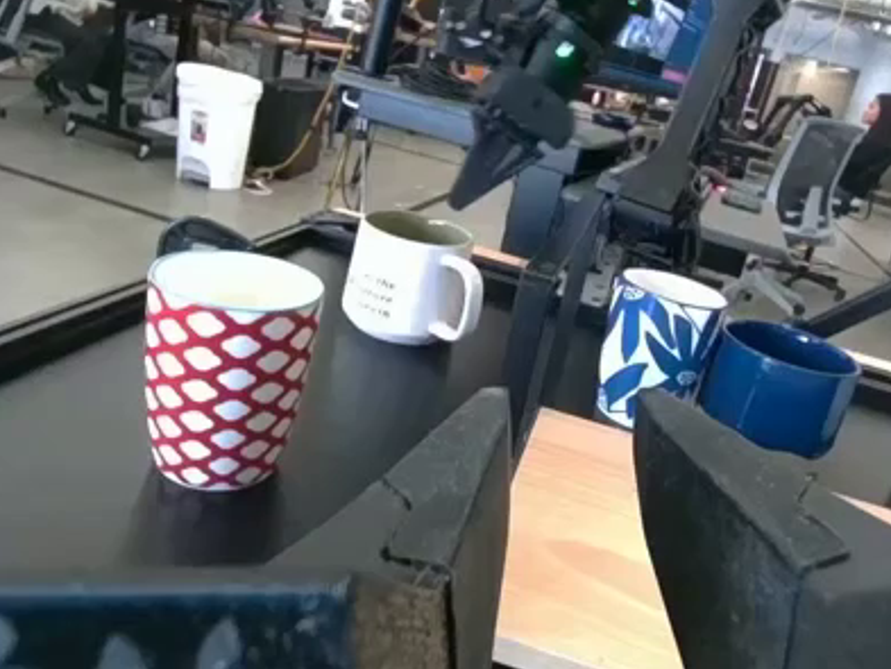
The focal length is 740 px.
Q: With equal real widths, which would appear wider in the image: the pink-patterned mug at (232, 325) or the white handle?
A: The pink-patterned mug
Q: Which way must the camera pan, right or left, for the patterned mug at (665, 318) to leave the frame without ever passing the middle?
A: Left
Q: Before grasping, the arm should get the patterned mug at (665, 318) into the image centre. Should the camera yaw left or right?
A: Right
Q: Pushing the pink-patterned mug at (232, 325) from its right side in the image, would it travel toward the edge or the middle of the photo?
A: The edge
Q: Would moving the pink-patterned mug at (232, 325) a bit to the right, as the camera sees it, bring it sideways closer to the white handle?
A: Yes
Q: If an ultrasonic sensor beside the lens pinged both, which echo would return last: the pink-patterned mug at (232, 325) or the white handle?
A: The white handle
